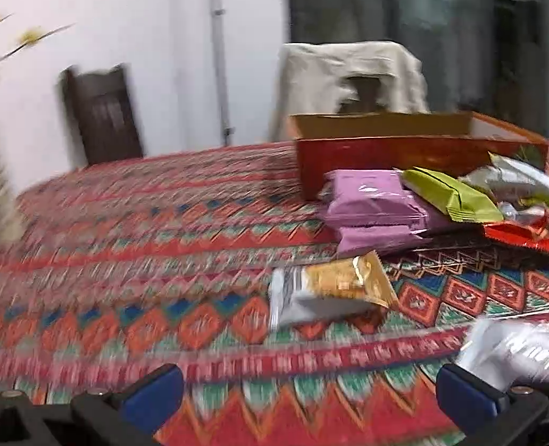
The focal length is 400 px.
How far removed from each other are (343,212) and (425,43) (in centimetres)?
255.8

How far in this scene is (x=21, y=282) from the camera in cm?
32.3

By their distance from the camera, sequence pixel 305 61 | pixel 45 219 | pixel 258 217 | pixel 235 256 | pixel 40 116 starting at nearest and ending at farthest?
1. pixel 235 256
2. pixel 258 217
3. pixel 45 219
4. pixel 40 116
5. pixel 305 61

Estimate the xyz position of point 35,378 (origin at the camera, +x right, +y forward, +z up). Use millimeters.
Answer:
(-153, 203, -91)

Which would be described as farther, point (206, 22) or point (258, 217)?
point (206, 22)

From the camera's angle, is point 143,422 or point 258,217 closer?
point 143,422

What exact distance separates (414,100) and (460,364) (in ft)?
4.344

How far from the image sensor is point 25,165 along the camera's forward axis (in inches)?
26.07

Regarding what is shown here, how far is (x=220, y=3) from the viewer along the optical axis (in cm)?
177.2

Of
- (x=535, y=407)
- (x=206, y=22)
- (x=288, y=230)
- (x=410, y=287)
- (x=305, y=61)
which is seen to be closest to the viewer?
(x=535, y=407)

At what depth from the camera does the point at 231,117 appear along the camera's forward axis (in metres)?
1.963

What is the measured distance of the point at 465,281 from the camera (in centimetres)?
26.5

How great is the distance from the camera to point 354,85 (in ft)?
4.444

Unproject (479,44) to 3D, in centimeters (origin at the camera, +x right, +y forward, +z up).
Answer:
(120.4, 202.1, 112.7)

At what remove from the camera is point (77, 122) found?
2.716 feet

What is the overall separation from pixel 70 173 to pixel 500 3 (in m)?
3.345

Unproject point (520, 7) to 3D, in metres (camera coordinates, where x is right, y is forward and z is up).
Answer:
(1.950, 2.479, 1.876)

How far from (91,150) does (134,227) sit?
56.1 centimetres

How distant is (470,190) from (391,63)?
1.161 meters

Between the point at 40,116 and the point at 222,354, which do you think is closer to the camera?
the point at 222,354

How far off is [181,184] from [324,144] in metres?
0.232

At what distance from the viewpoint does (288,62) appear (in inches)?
52.35

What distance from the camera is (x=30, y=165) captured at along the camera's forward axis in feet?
2.225
